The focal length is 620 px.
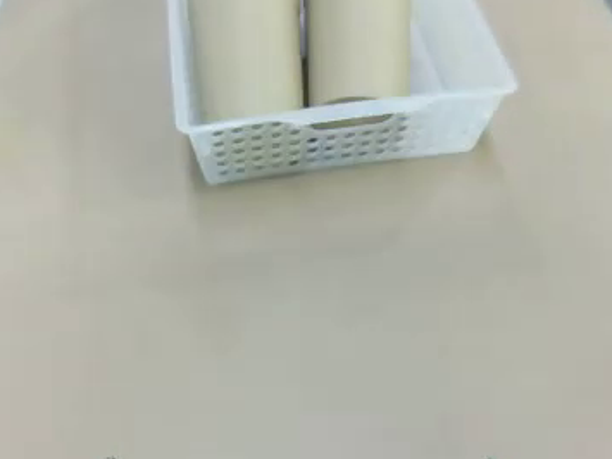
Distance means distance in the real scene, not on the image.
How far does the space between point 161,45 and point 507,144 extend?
0.949 ft

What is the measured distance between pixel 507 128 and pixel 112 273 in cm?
30.3

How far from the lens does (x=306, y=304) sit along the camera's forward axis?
0.374 meters

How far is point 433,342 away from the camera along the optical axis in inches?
14.24

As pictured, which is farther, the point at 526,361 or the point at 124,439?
the point at 526,361

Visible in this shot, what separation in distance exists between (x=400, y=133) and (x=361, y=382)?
0.534ft

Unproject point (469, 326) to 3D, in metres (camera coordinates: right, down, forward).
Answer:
(0.099, 0.058, 0.367)

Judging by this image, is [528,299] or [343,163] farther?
[343,163]

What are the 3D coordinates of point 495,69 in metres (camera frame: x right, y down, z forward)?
(0.124, -0.107, 0.392)

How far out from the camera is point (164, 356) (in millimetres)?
354

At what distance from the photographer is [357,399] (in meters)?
0.342

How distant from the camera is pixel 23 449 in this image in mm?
320

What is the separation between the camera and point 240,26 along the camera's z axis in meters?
0.395

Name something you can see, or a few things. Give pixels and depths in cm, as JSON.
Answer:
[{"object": "basket", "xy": [343, 140], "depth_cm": 40.0}]

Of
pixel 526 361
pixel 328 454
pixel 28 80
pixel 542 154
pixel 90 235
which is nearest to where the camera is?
pixel 328 454

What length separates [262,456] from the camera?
32.3cm

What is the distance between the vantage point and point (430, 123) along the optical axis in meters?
0.396

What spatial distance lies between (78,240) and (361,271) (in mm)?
186
